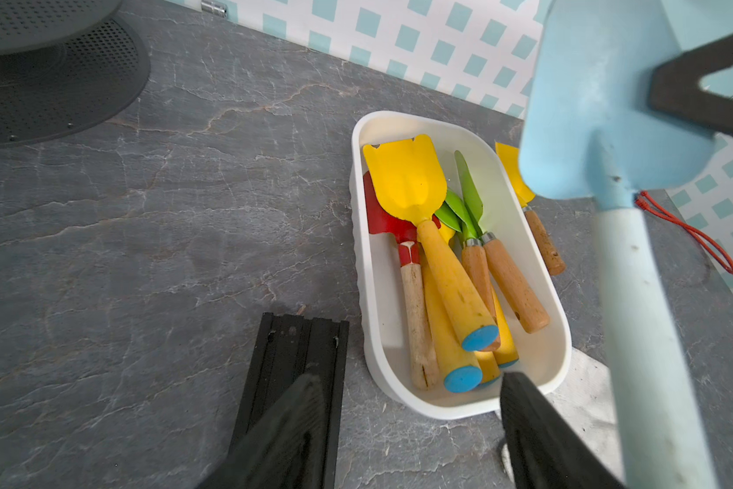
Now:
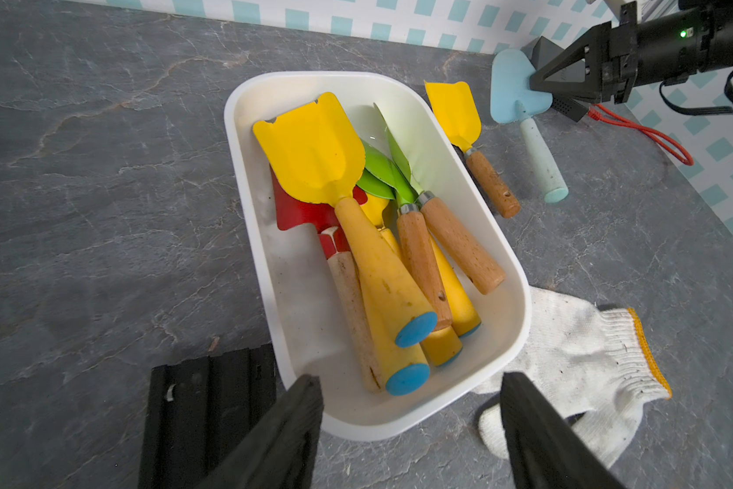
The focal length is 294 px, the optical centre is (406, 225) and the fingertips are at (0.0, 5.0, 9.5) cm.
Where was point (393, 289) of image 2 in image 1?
[467, 300]
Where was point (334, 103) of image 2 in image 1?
[428, 144]
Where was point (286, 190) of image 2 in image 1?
[380, 203]
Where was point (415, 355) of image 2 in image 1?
[474, 359]
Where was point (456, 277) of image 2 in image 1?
[503, 311]
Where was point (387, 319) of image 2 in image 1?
[455, 324]
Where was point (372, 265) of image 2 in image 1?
[449, 277]
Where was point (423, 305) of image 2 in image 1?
[490, 319]
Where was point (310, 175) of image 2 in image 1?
[399, 195]
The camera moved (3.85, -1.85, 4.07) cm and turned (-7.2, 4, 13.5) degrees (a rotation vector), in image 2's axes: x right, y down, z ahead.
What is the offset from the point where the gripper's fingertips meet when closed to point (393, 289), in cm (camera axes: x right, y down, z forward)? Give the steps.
In image 1: (467, 300)
Lens distortion: small
Corrected for the turn = (467, 300) rotated by (7.2, -4, -13.5) degrees = (456, 248)
Shift in x = 456 − 393 = 63 px
Pixels from centre = 456 − 406 = 50 px
Depth = (focal length × move right − pixels from centre × move ahead) ÷ shift = (294 × 3.85 − 50 × 4.07) ÷ 63 = (1131.9 − 203.5) ÷ 63 = 928.4 ÷ 63 = 14.7 cm
Right of the camera ≈ -0.7 cm
Down from the camera ≈ 3.0 cm
Offset = (right, down, depth) − fingertips = (-0.7, 3.0, 14.7) − (0.0, 5.0, 9.5) = (-0.7, -2.0, 5.2) cm
Between the fingers? no
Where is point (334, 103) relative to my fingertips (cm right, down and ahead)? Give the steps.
In image 1: (428, 144)
Lens distortion: small
Corrected for the turn = (428, 144) rotated by (7.2, -4, -13.5) degrees = (383, 102)
Shift in x = 383 − 334 = 49 px
Pixels from centre = 383 − 406 = -23 px
Depth = (focal length × move right − pixels from centre × move ahead) ÷ shift = (294 × 3.85 − (-23) × 4.07) ÷ 49 = (1131.9 − (-93.61)) ÷ 49 = 1225.51 ÷ 49 = 25.0 cm
Right of the camera ≈ -6.2 cm
Down from the camera ≈ -9.7 cm
Offset = (right, down, depth) − fingertips = (-6.2, -9.7, 25.0) − (0.0, 5.0, 9.5) = (-6.2, -14.7, 15.5) cm
Between the fingers? no
